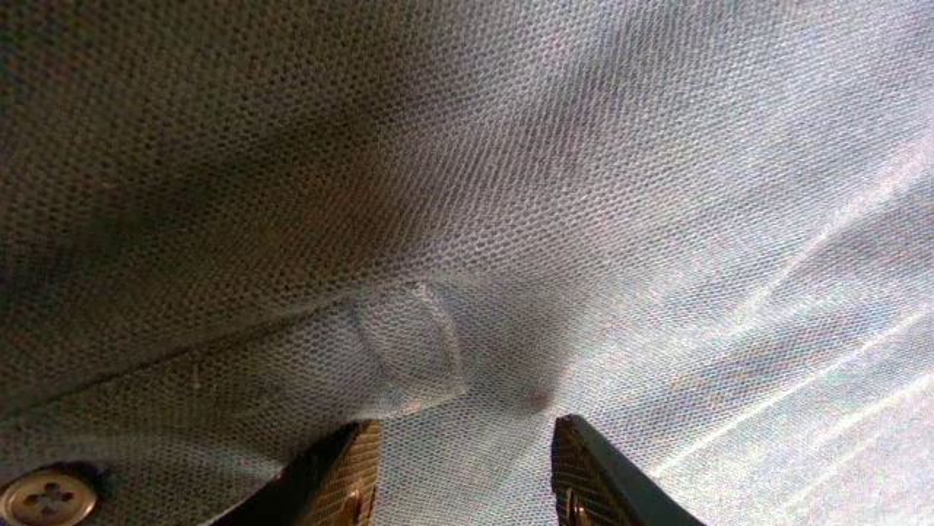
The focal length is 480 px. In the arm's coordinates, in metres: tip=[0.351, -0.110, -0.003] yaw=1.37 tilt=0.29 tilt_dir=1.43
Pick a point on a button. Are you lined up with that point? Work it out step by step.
Button: at (50, 494)
Where the gripper would land: (456, 410)
Gap right in the image ~ -0.071 m
Gap up in the image ~ 0.003 m
Image right, in the arm's axes = (cos(yaw), sin(yaw)) = (cos(1.37), sin(1.37)) = (0.199, 0.980)
Image up, in the arm's axes = (-sin(yaw), cos(yaw)) = (-0.980, 0.199)
Move = gap right * image right + gap up * image up = -0.071 * (0.199, 0.980) + 0.003 * (-0.980, 0.199) = (-0.017, -0.069) m
Goal = tip + move = (0.351, -0.110) + (-0.017, -0.069) = (0.334, -0.179) m
Distance to move = sqrt((-0.017)**2 + (-0.069)**2) = 0.071 m
Lined up (within 0.02 m)? 0.071 >= 0.02, so no
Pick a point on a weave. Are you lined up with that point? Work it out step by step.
Weave: at (583, 174)
Where the gripper would land: (456, 410)
Gap right in the image ~ 0.024 m
Gap up in the image ~ 0.050 m
Image right, in the arm's axes = (cos(yaw), sin(yaw)) = (cos(1.37), sin(1.37)) = (0.199, 0.980)
Image up, in the arm's axes = (-sin(yaw), cos(yaw)) = (-0.980, 0.199)
Move = gap right * image right + gap up * image up = 0.024 * (0.199, 0.980) + 0.050 * (-0.980, 0.199) = (-0.044, 0.033) m
Goal = tip + move = (0.351, -0.110) + (-0.044, 0.033) = (0.307, -0.077) m
Distance to move = sqrt((-0.044)**2 + 0.033**2) = 0.055 m
Lined up (within 0.02 m)? 0.055 >= 0.02, so no
